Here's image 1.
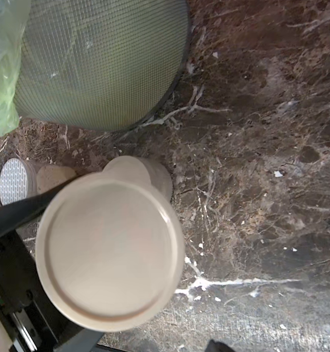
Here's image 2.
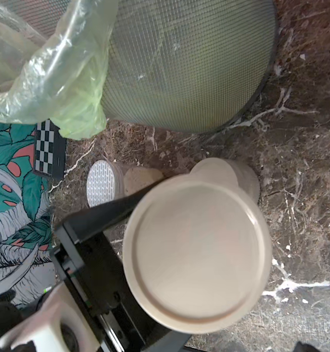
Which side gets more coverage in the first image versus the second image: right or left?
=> right
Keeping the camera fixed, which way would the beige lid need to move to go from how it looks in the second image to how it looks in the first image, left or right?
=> left
